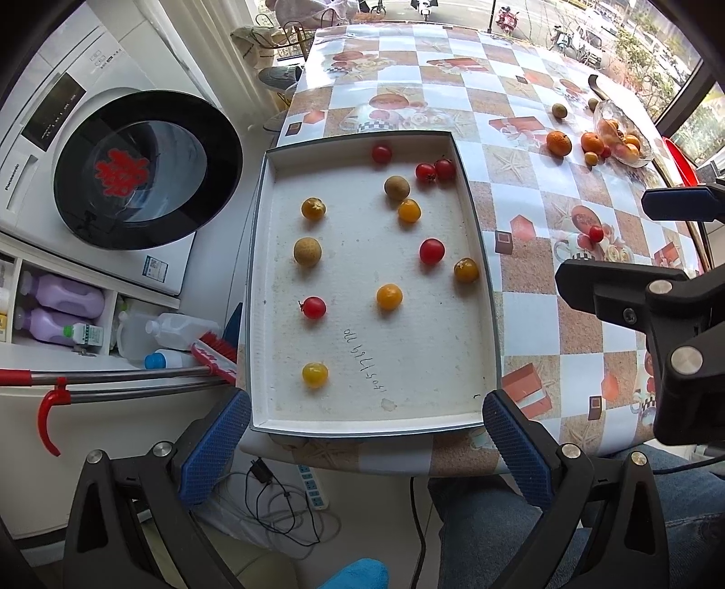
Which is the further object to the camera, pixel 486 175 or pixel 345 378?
pixel 486 175

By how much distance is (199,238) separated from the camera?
0.920 m

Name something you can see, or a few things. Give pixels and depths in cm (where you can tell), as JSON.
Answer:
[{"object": "shallow white tray", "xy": [271, 290], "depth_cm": 26.8}, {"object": "washing machine", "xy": [113, 181]}, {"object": "lone red cherry tomato", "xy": [595, 233], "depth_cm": 23.5}, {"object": "red-handled brush", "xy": [135, 376], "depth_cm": 34.1}]

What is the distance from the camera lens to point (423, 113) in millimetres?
296

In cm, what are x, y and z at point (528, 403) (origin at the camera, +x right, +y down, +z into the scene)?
(15.7, 9.0, 22.6)

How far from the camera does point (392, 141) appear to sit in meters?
0.266

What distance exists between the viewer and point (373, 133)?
257 mm

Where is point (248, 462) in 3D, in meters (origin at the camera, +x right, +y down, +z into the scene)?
(-0.390, 0.510, 0.777)

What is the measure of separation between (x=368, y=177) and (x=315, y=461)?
0.297 metres

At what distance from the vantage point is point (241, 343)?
0.871 feet

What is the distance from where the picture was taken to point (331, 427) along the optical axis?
0.230 meters

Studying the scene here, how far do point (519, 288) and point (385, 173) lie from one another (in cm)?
18.7

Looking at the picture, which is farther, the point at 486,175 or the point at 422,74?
the point at 422,74

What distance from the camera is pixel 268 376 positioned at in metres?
0.252

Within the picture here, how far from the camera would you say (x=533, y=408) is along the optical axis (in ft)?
0.734

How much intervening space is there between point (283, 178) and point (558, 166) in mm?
352

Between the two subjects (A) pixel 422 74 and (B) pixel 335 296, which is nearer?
(B) pixel 335 296

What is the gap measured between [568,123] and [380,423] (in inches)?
19.69
